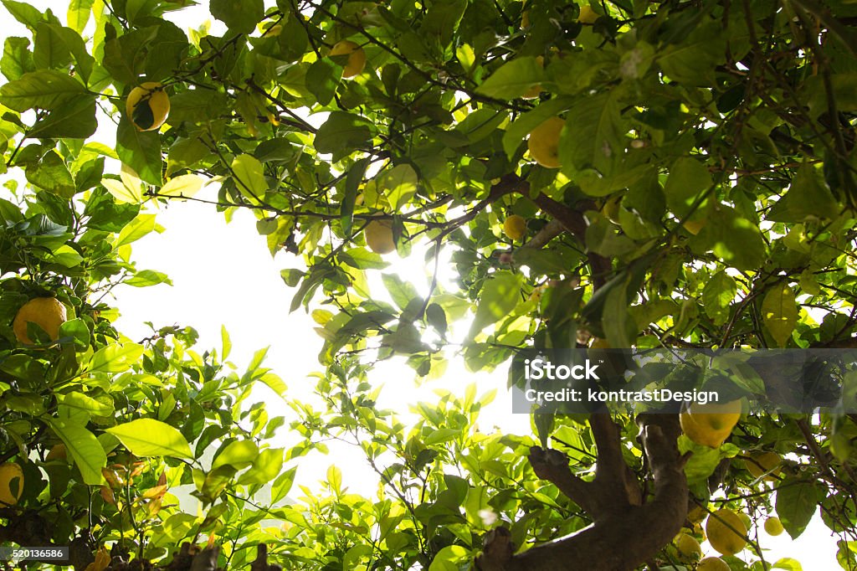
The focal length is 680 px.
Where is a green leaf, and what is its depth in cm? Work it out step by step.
Position in the image: (151, 438)
Opposite edges: (106, 429), (189, 448)
Apparent size = sqrt((189 - 106)^2 + (448 - 429)^2) = 85 px
Physical size: about 9.2 cm
Distance from the camera = focal length * physical size / apparent size = 680 * 9.2 / 85 = 73.6 cm
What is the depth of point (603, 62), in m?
0.540
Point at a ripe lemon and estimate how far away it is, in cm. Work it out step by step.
Position in the image: (710, 422)
Opposite edges: (681, 429), (741, 414)
Apparent size = sqrt((741 - 681)^2 + (429 - 414)^2) = 62 px
Physical size: about 7.3 cm
Distance from the camera = focal length * physical size / apparent size = 680 * 7.3 / 62 = 80.1 cm
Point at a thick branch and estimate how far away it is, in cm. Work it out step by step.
Position in the image: (562, 476)
Opposite edges: (531, 448), (597, 509)
Apparent size = sqrt((597 - 531)^2 + (509 - 448)^2) = 90 px
Physical size: about 11.1 cm
Distance from the camera = focal length * physical size / apparent size = 680 * 11.1 / 90 = 83.9 cm
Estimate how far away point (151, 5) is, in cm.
88.2
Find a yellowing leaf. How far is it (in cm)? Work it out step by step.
Position in the image: (780, 313)
Opposite edges: (780, 285), (781, 347)
Apparent size = sqrt((781 - 780)^2 + (347 - 285)^2) = 62 px
Physical size: about 8.0 cm
Distance from the camera = focal length * physical size / apparent size = 680 * 8.0 / 62 = 87.7 cm
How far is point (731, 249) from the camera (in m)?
0.650
